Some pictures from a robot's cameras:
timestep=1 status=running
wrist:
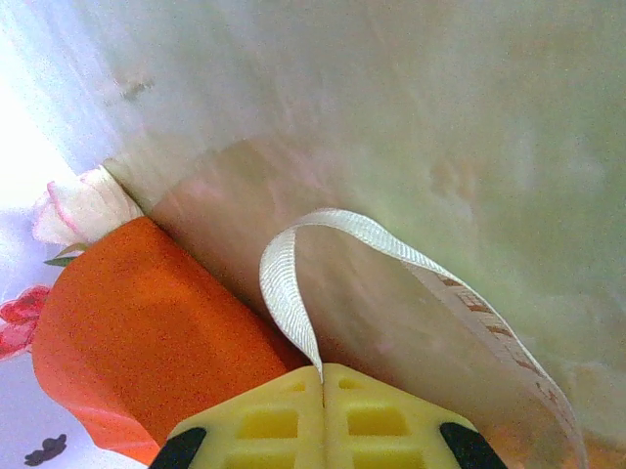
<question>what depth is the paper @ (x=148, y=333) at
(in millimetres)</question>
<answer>161 millimeters</answer>
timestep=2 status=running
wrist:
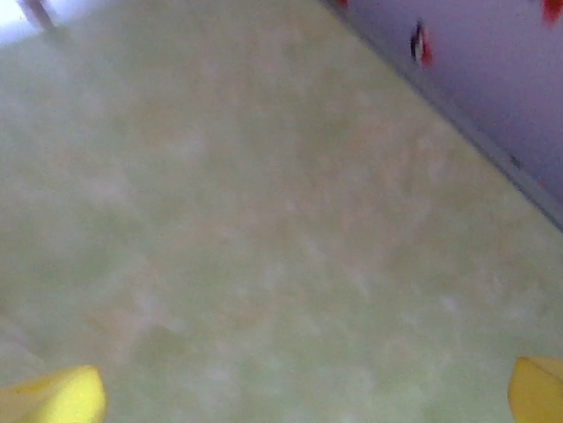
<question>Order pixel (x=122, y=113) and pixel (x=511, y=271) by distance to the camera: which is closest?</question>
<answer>pixel (x=511, y=271)</answer>
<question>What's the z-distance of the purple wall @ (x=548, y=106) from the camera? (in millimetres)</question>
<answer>312 millimeters</answer>
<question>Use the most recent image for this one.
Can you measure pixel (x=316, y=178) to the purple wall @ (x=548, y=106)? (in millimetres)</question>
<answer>192 millimeters</answer>
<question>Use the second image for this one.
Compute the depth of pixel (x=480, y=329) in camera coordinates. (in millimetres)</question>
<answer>254 millimeters</answer>
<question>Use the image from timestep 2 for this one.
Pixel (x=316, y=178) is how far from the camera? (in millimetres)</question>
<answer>329 millimeters</answer>
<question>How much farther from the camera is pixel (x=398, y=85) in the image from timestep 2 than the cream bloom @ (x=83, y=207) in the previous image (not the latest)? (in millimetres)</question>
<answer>149 millimeters</answer>
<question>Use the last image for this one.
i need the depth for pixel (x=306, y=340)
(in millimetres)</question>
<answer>264 millimeters</answer>
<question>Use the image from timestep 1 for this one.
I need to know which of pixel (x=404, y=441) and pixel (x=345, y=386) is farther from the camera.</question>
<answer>pixel (x=345, y=386)</answer>
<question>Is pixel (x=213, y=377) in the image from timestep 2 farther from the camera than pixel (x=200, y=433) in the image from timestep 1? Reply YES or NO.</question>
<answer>YES</answer>
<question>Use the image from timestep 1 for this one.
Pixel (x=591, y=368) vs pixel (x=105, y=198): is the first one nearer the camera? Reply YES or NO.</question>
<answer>YES</answer>
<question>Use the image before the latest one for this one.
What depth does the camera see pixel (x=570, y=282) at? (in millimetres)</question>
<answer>66 millimeters</answer>
